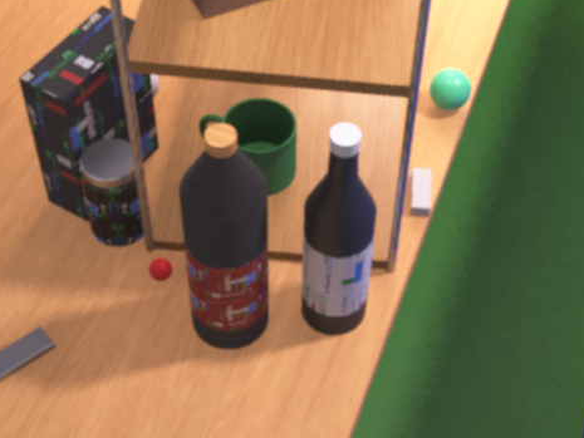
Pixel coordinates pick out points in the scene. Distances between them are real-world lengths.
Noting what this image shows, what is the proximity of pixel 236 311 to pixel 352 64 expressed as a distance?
299 millimetres

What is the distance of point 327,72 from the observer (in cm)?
113.8

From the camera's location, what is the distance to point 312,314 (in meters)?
1.30

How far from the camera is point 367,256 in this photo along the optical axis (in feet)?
4.00

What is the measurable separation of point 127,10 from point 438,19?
44.9 cm

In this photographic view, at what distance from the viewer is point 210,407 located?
1258 mm

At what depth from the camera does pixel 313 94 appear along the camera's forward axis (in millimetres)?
1530

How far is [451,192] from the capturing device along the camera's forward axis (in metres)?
2.37

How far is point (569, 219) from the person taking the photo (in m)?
2.33

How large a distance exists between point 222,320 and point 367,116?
0.39 m

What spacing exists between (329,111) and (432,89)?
14.1 centimetres

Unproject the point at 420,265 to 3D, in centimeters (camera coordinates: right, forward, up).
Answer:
(25.3, 225.3, -9.2)

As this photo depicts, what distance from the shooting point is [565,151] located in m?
2.45

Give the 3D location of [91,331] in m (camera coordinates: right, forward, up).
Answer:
(-0.226, 1.317, -0.127)

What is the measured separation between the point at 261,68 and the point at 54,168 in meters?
0.35

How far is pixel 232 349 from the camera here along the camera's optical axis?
130.2cm

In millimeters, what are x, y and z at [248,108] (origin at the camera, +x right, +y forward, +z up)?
(-54, 1416, 137)
